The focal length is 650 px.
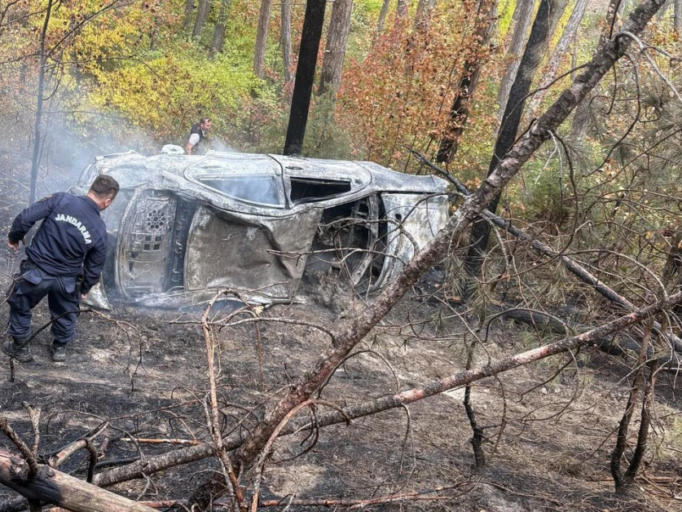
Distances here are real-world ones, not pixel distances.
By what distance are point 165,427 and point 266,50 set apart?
67.8 ft

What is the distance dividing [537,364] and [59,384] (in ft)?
13.2

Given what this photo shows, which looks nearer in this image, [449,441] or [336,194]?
[449,441]

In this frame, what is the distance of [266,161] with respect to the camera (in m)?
7.87

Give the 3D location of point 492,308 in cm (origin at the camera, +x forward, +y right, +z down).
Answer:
(826, 189, 66)

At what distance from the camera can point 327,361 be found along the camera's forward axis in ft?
9.80

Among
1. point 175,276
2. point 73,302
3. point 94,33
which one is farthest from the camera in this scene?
point 94,33

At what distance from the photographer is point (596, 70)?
2837mm

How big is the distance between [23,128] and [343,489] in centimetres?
978

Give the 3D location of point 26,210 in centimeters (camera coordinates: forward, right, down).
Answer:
(518, -254, -37)

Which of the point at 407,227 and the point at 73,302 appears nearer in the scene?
the point at 73,302

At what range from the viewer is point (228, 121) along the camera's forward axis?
53.0 feet

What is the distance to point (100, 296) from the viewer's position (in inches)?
259

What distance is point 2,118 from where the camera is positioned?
36.3 feet

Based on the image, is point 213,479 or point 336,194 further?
point 336,194

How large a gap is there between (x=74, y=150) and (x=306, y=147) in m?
4.66

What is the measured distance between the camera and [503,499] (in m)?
4.22

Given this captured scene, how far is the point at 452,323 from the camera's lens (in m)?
8.56

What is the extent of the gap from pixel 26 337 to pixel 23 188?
18.4ft

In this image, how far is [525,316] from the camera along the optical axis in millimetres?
8406

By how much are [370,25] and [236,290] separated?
84.1ft

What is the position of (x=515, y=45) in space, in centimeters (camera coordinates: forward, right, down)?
(1487, 391, -474)

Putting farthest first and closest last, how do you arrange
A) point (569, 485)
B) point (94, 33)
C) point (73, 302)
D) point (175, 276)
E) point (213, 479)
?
1. point (94, 33)
2. point (175, 276)
3. point (73, 302)
4. point (569, 485)
5. point (213, 479)
